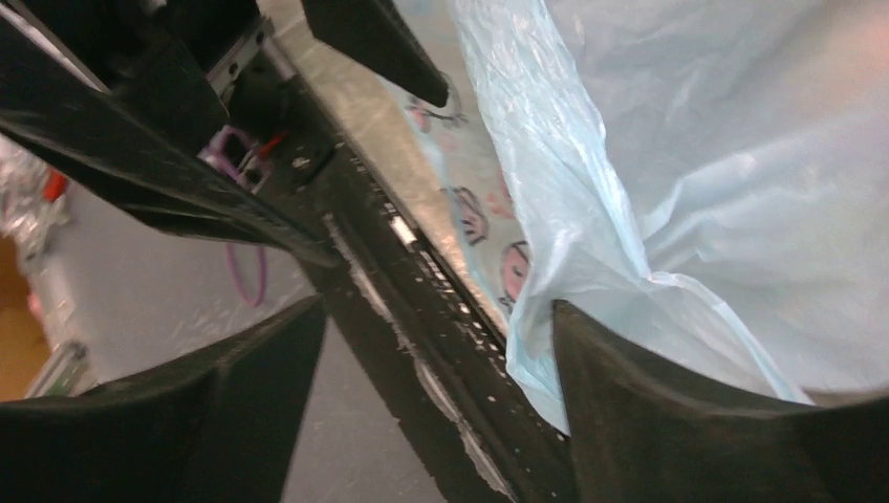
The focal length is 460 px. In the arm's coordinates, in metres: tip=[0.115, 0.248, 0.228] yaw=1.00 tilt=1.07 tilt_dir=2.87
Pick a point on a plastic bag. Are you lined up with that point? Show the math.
Plastic bag: pixel (708, 231)
Going straight down, the gripper lands at: (583, 306)
Error right in the picture ≈ 0.085 m
Error up in the picture ≈ 0.049 m
Picture right, in the arm's axes = (cos(yaw), sin(yaw)) = (cos(1.00), sin(1.00)) = (0.540, 0.841)
Picture up, in the arm's axes = (-sin(yaw), cos(yaw)) = (-0.841, 0.540)
Move = error right × picture right + error up × picture up = 0.085 × (0.540, 0.841) + 0.049 × (-0.841, 0.540) = (0.005, 0.098) m
Goal = tip + move = (0.115, 0.248) + (0.005, 0.098) = (0.120, 0.346) m
Distance to move = √(0.005² + 0.098²) = 0.098 m
Lined up (within 0.02 m)? 0.098 ≥ 0.02, so no
